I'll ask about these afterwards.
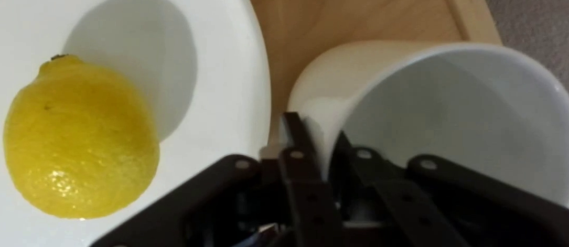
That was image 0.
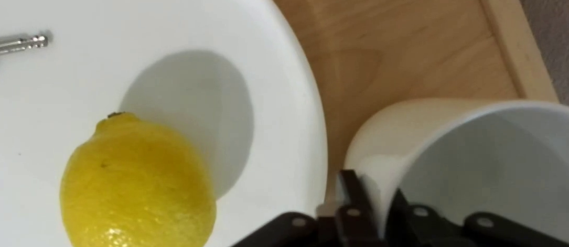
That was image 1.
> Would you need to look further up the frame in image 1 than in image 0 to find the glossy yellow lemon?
no
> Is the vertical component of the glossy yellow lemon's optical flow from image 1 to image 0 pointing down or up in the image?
up
